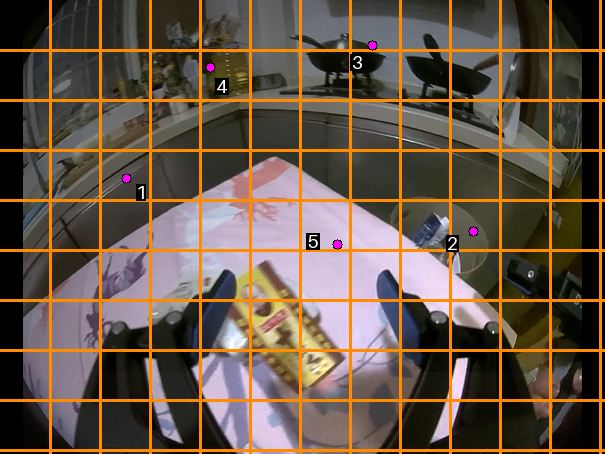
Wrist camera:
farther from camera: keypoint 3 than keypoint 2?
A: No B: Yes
B

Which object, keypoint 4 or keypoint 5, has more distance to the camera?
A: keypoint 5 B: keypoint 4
B

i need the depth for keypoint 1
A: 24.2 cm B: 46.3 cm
B

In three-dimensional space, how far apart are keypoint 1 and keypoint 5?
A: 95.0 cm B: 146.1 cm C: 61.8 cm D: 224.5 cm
C

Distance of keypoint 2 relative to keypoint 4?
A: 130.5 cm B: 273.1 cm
A

